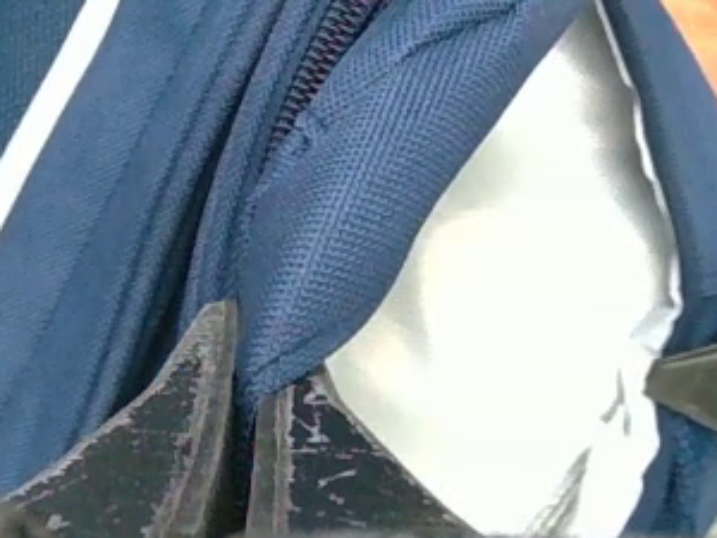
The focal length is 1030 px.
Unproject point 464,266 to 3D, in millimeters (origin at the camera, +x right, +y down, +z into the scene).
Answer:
(35, -1, 350)

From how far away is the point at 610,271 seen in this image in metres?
0.353

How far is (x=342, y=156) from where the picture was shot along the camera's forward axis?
13.2 centimetres

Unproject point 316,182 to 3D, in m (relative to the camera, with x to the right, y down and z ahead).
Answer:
(-0.005, -0.011, 0.131)

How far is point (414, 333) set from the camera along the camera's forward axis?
34.8cm

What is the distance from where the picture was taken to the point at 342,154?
0.132 meters

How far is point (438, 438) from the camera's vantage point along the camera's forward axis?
35.4 centimetres

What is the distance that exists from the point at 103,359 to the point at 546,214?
228 millimetres

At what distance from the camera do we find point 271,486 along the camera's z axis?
0.085 m

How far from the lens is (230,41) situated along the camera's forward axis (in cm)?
14.2

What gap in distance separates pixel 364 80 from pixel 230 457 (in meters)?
0.059

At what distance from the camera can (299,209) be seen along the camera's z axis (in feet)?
0.428

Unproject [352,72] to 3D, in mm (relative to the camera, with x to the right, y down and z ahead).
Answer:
(-1, -26, 137)

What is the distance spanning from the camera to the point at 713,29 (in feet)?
1.644

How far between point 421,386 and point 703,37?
0.840ft
